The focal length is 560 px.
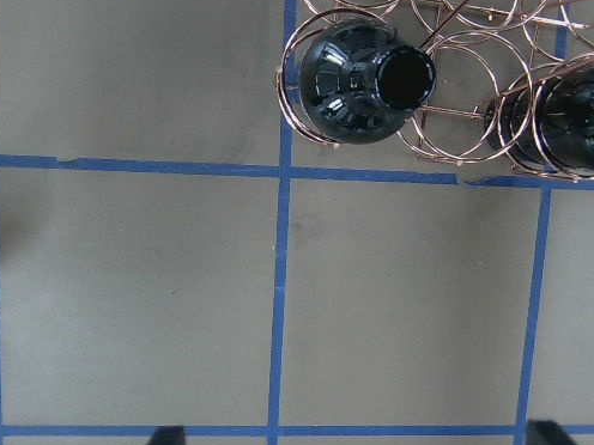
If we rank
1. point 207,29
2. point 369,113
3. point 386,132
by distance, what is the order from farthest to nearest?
1. point 207,29
2. point 386,132
3. point 369,113

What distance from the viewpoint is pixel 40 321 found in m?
0.486

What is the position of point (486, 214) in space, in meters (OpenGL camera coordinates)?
(0.171, 0.007, -0.498)

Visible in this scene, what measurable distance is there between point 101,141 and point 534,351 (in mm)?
434

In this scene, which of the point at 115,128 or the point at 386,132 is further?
the point at 115,128

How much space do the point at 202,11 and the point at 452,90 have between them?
21.9cm

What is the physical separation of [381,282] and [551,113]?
0.207 m

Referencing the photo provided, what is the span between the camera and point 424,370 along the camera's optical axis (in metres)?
0.513

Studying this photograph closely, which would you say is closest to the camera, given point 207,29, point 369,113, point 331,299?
point 369,113

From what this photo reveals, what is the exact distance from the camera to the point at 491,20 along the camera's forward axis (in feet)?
1.564

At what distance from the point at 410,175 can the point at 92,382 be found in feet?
1.099

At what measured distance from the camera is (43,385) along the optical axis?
1.619 feet

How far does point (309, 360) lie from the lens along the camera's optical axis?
1.658 feet

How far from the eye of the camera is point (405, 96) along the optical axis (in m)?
0.229

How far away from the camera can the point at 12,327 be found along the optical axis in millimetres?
485

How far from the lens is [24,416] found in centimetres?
49.6

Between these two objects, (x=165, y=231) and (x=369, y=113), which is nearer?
(x=369, y=113)

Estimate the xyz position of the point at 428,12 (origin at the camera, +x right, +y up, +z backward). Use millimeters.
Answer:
(111, 178, -472)

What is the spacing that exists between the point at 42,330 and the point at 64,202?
0.114 meters

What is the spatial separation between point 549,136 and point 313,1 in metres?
0.221

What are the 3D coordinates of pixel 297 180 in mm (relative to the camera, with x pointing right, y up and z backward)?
(1, 37, -484)

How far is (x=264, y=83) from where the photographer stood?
471 millimetres

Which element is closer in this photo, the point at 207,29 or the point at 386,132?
the point at 386,132
